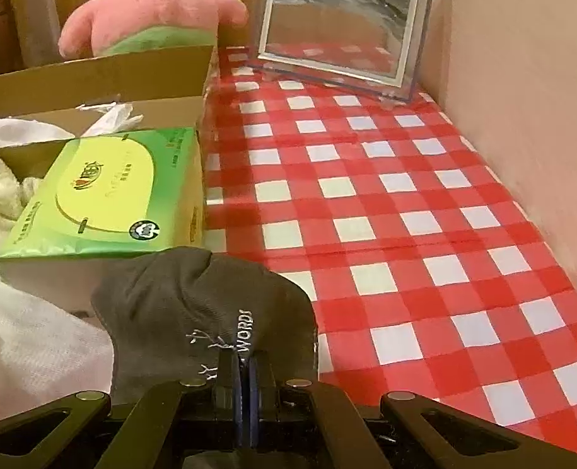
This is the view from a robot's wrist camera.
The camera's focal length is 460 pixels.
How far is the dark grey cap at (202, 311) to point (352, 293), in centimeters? That's roughly 16.9 centimeters.
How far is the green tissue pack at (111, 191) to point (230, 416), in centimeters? That's roughly 18.3 centimeters.
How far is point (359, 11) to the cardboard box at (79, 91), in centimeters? That's roughly 34.2 centimeters.
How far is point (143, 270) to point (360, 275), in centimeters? That's roughly 17.9 centimeters.
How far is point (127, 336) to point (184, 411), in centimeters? That's roughly 7.6 centimeters.
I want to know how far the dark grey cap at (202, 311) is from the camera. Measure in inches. 5.8 inches or so.
